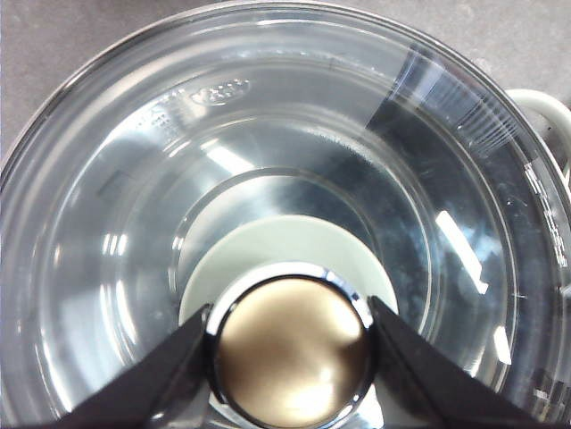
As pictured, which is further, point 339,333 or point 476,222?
point 476,222

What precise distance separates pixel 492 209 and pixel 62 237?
7.68 inches

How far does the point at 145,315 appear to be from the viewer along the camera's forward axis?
244 mm

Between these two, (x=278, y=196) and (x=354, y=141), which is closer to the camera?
(x=354, y=141)

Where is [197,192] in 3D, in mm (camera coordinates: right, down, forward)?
(-63, -13, 255)

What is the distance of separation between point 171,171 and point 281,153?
2.70 inches

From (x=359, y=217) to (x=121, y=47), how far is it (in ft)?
0.565

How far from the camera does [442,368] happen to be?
87 millimetres

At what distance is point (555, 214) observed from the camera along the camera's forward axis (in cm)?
17.0

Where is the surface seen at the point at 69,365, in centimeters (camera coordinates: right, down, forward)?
(-10.4, 6.9, 18.5)

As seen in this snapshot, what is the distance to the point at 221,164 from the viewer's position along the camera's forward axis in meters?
0.250

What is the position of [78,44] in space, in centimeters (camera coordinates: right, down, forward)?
(-15.5, -12.0, 28.9)

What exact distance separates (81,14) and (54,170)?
0.184 m

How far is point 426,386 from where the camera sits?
82mm

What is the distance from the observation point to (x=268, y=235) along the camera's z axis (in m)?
0.133

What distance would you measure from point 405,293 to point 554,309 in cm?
10.0

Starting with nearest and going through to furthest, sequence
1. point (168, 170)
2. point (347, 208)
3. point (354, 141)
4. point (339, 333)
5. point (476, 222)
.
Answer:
point (339, 333), point (476, 222), point (168, 170), point (354, 141), point (347, 208)

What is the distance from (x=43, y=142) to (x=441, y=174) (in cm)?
17.9

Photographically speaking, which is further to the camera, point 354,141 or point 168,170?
point 354,141

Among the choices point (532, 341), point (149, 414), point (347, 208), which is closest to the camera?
point (149, 414)

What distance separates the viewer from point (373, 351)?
0.109m

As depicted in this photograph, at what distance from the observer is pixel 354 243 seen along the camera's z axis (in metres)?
0.141

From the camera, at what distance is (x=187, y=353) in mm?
95
